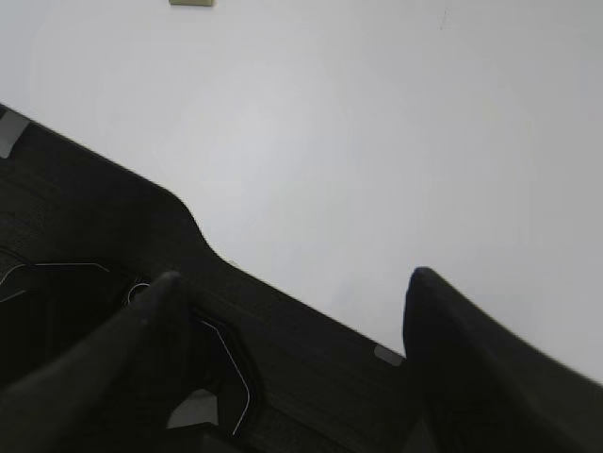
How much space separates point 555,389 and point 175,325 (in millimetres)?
77

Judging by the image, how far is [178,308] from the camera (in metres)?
0.110

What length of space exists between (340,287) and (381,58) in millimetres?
167

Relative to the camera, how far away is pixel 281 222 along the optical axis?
30.3 centimetres

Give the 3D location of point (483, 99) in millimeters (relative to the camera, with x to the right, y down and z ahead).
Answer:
(127, -77, 328)

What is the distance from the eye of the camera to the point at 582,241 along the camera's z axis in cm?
30.6

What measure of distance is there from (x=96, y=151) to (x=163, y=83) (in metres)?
0.065

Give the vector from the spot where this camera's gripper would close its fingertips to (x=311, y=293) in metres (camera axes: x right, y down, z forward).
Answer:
(0.006, 0.028, 0.171)

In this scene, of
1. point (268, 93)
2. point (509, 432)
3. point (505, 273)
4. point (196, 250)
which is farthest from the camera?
point (196, 250)

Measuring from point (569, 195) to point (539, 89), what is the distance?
0.259 ft

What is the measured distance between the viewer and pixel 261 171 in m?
0.312

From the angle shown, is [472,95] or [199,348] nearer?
[472,95]

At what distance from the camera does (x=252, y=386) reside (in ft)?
2.870

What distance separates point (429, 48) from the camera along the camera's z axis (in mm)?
337

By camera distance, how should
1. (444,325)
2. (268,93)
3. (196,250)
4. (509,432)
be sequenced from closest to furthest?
(509,432), (444,325), (268,93), (196,250)

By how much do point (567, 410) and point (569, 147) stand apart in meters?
0.305

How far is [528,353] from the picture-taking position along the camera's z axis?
0.081 meters

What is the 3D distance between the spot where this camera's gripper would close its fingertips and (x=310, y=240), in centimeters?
18.0

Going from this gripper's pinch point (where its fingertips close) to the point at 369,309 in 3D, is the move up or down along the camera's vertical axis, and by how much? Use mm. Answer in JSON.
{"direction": "down", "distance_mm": 38}

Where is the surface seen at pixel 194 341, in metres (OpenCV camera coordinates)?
(-0.201, 0.245, 0.858)

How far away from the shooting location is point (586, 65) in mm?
337

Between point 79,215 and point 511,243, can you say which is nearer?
point 511,243

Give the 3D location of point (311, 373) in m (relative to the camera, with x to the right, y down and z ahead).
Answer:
(0.016, 0.330, 0.933)

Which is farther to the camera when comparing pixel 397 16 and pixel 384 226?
pixel 397 16

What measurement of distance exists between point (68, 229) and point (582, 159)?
95.2 centimetres

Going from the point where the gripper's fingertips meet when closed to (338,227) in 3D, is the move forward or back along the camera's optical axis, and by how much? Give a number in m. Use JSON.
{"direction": "forward", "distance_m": 0.182}

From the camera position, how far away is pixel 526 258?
302mm
